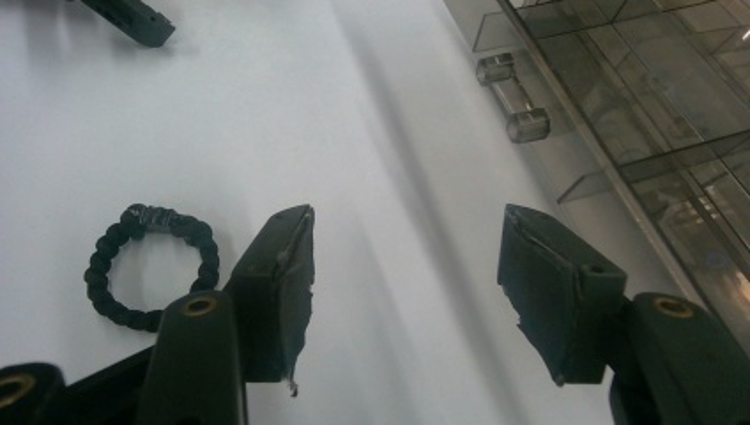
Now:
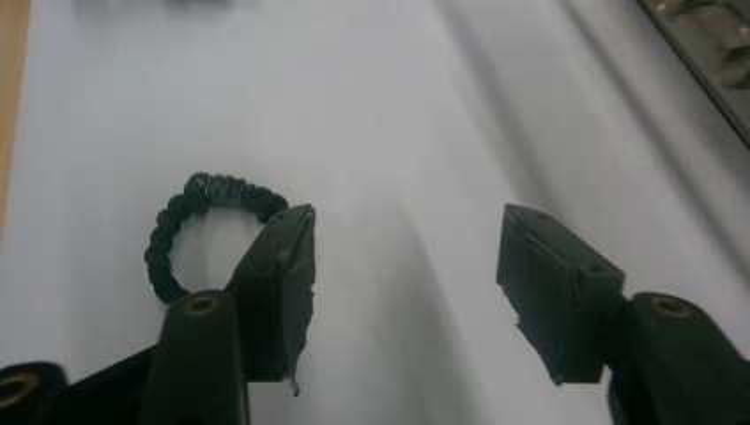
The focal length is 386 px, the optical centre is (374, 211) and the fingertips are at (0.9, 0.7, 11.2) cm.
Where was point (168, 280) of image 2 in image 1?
[107, 296]
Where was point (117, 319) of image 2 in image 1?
[60, 332]
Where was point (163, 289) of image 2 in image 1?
[102, 304]
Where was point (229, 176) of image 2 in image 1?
[159, 207]
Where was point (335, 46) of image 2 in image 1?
[262, 90]
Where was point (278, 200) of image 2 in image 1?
[202, 226]
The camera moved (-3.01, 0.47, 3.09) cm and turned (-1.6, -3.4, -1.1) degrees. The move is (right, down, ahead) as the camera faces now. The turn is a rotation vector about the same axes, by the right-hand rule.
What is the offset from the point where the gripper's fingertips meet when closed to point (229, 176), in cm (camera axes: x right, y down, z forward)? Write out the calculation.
Match in image 1: (159, 207)
Lens distortion: small
Corrected for the turn = (159, 207) rotated by (1.6, 3.4, 1.1) degrees = (188, 193)
Parallax in x = 188 - 229 = -41 px
Pixels from centre = 188 - 374 = -186 px
Depth = (focal length · move right - pixels from centre · move ahead) / parallax = (386 · (-3.01) - (-186) · 3.09) / (-41) = (-1161.86 - (-574.74)) / (-41) = -587.12 / (-41) = 14.3 cm
Right of the camera = (x - centre x) · depth / focal length = (229 - 374) · 14.3 / 386 = -5.4 cm
Down from the camera = (y - centre y) · depth / focal length = (176 - 211) · 14.3 / 386 = -1.3 cm
From the fingertips = (right, down, depth) - fingertips = (-5.4, -1.3, 14.3) - (0.9, 0.7, 11.2) = (-6.3, -2.0, 3.1) cm
Is that point where the fingertips would close? no
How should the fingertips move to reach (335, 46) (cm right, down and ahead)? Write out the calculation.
Match in image 1: (262, 90)
Lens distortion: small
Corrected for the turn = (262, 90) rotated by (1.6, 3.4, 1.1) degrees = (288, 78)
Parallax in x = 288 - 335 = -47 px
Pixels from centre = 288 - 374 = -86 px
Depth = (focal length · move right - pixels from centre · move ahead) / parallax = (386 · (-3.01) - (-86) · 3.09) / (-47) = (-1161.86 - (-265.74)) / (-47) = -896.12 / (-47) = 19.1 cm
Right of the camera = (x - centre x) · depth / focal length = (335 - 374) · 19.1 / 386 = -1.9 cm
Down from the camera = (y - centre y) · depth / focal length = (46 - 211) · 19.1 / 386 = -8.2 cm
From the fingertips = (right, down, depth) - fingertips = (-1.9, -8.2, 19.1) - (0.9, 0.7, 11.2) = (-2.8, -8.9, 7.9) cm
Is that point where the fingertips would close? no
